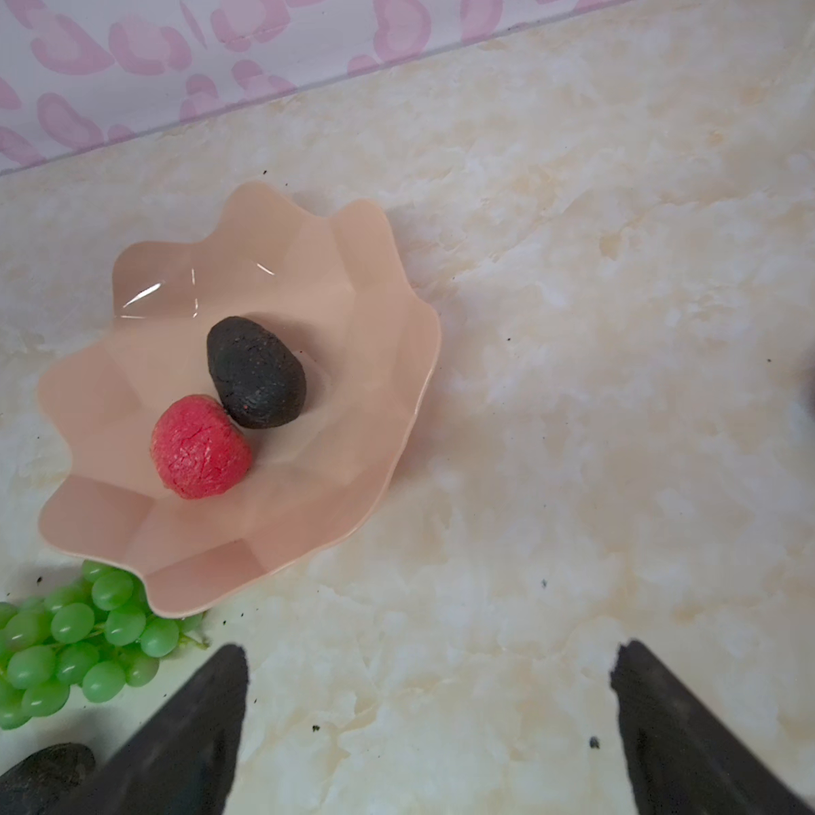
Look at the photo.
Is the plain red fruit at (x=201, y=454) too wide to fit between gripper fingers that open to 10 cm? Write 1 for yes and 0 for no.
0
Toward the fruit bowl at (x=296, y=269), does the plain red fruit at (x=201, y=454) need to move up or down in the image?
up
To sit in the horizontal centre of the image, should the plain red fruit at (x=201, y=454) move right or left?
right
